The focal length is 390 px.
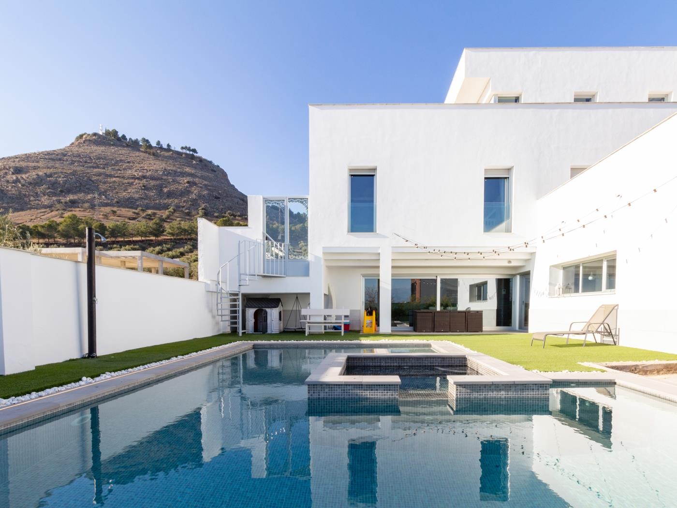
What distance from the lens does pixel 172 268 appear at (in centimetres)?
2661

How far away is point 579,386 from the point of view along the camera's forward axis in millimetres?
4961

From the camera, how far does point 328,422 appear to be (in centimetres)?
391

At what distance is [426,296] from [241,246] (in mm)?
6710

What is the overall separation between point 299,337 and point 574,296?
24.2 feet

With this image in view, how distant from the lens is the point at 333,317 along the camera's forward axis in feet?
38.3

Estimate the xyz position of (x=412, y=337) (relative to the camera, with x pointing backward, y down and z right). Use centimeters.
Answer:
(-1083, 230, 205)

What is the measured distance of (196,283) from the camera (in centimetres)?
1134

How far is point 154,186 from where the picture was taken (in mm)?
47031

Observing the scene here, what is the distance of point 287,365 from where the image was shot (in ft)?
23.3

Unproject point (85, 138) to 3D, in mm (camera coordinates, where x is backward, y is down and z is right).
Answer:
(-52156, -15334, -33593)

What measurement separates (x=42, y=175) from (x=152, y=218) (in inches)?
479

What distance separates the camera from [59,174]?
42438 mm

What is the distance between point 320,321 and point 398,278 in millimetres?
3779

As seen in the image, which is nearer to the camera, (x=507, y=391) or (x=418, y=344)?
(x=507, y=391)

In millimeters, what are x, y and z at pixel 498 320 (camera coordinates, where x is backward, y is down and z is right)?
(-13734, 2311, 5595)

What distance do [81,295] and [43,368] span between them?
1563 mm

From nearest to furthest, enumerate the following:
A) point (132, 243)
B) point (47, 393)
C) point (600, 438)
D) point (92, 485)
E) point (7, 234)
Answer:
point (92, 485) → point (600, 438) → point (47, 393) → point (7, 234) → point (132, 243)

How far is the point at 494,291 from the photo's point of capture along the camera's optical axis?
13.9m

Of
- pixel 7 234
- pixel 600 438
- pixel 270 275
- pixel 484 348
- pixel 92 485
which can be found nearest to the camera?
pixel 92 485

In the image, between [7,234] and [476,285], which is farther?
[7,234]

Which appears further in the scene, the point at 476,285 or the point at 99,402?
the point at 476,285

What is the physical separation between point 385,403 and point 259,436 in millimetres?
1593
